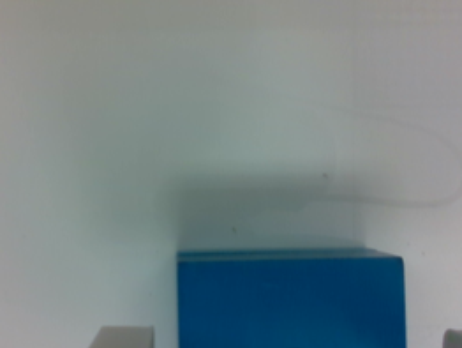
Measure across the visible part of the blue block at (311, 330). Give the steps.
Real size ~ 6.8 cm
Edges: (180, 330), (404, 330)
Size in the image = 404 - 180 = 224 px
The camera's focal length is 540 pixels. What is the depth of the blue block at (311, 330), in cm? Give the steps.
Distance = focal length * real size / size in the image = 540 * 6.8 / 224 = 16.4 cm
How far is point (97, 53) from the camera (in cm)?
19.0
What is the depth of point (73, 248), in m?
0.190
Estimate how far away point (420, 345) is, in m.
0.195
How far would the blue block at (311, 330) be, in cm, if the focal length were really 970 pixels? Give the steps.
Distance = focal length * real size / size in the image = 970 * 6.8 / 224 = 29.4 cm
